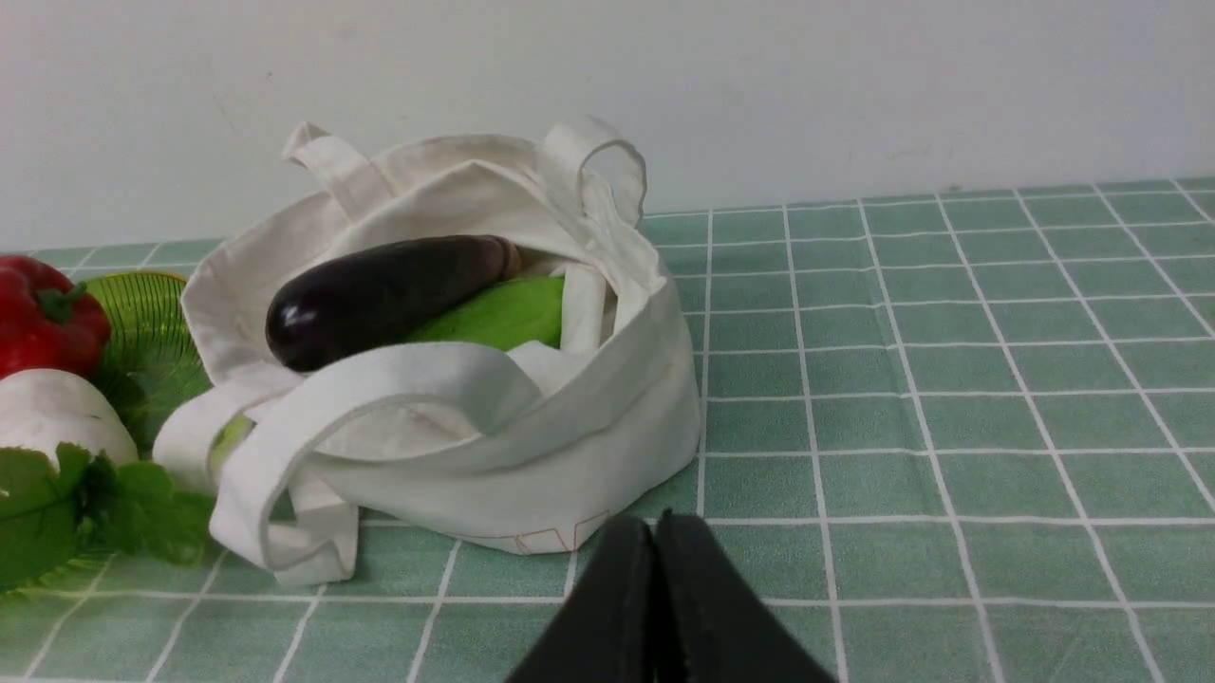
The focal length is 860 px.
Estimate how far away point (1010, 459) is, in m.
0.373
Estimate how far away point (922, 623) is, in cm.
30.8
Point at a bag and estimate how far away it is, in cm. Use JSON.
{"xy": [495, 444], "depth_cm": 28.9}
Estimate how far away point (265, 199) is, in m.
0.639
